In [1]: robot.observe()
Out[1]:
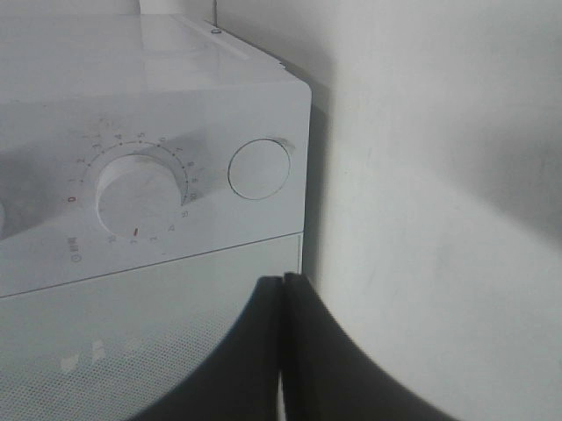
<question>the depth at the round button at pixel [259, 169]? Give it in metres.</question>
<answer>Measured from the camera, the round button at pixel [259, 169] is 0.231 meters away.</answer>
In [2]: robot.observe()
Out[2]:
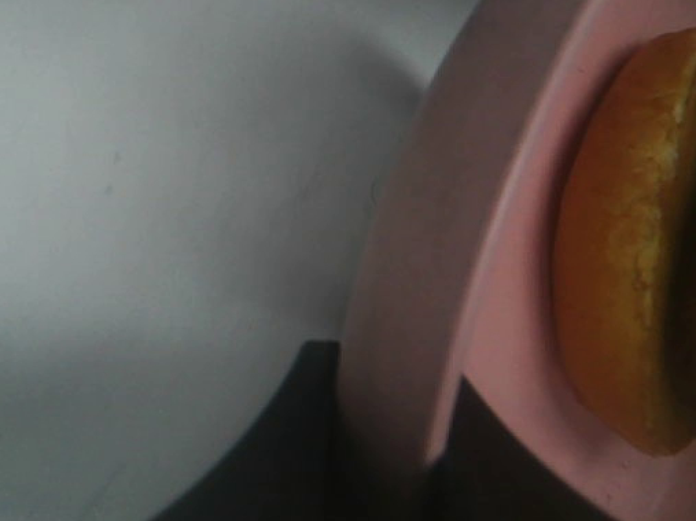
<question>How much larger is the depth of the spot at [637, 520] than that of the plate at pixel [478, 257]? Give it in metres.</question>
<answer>In this image, the spot at [637, 520] is behind the plate at pixel [478, 257] by roughly 0.114 meters.</answer>
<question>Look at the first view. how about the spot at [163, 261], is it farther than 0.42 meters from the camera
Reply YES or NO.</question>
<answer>NO</answer>
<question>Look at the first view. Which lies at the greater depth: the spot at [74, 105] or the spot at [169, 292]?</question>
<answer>Between the spot at [74, 105] and the spot at [169, 292], the object deeper in the scene is the spot at [169, 292].</answer>
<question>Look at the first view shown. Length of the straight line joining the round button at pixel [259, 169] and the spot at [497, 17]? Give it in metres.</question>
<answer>The direct distance between the round button at pixel [259, 169] and the spot at [497, 17] works out to 0.132 meters.</answer>
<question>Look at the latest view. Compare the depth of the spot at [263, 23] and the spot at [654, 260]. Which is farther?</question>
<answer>Out of the spot at [263, 23] and the spot at [654, 260], the one further from the camera is the spot at [263, 23].</answer>
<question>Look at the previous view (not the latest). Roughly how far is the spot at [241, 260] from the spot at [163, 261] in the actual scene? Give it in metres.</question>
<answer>The Euclidean distance from the spot at [241, 260] to the spot at [163, 261] measures 0.045 meters.</answer>
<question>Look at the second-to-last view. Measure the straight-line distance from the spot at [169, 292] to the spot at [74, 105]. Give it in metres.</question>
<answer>The spot at [169, 292] and the spot at [74, 105] are 0.113 meters apart.</answer>
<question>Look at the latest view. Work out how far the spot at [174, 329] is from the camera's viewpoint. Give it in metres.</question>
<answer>Seen from the camera, the spot at [174, 329] lies at a depth of 0.219 meters.</answer>
